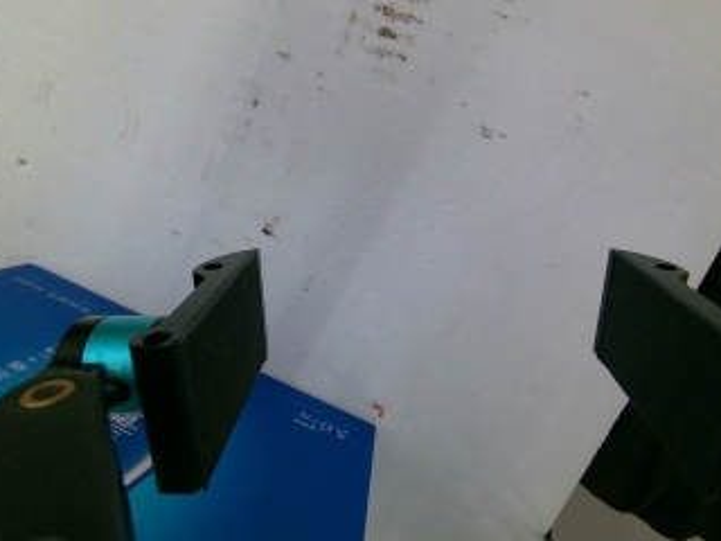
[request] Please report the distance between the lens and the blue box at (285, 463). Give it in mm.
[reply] The depth is 254 millimetres.
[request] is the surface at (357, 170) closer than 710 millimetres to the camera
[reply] Yes
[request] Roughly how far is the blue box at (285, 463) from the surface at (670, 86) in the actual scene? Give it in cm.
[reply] About 30.2 centimetres apart.
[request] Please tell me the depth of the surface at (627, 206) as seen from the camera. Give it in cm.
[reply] 28.7 centimetres.
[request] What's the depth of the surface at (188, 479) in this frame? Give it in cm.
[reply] Roughly 7.5 centimetres.
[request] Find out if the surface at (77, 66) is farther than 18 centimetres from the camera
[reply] Yes
